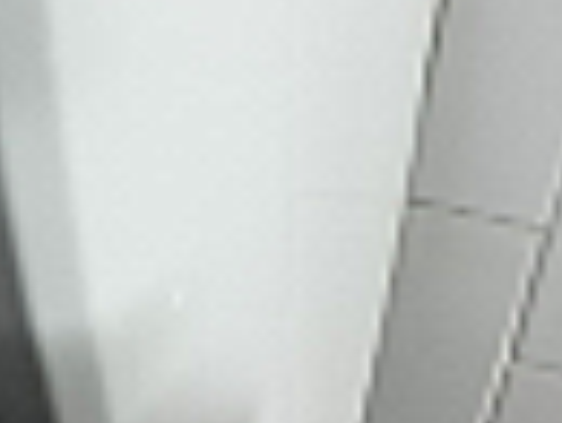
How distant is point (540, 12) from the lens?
44.4cm

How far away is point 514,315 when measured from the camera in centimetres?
47.9

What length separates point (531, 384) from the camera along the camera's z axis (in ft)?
1.59

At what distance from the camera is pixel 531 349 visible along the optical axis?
1.580 feet

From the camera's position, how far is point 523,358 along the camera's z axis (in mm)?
484

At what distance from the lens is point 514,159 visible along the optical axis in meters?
0.46

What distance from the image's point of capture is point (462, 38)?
45.5 centimetres

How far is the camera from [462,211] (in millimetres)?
475
